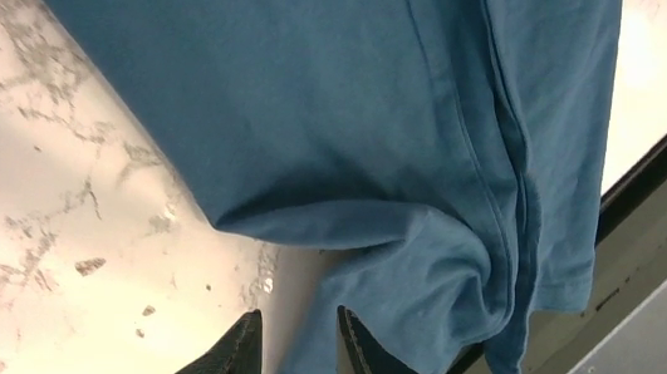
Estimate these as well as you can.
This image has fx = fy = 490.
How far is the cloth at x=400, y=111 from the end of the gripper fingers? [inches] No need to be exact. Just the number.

4

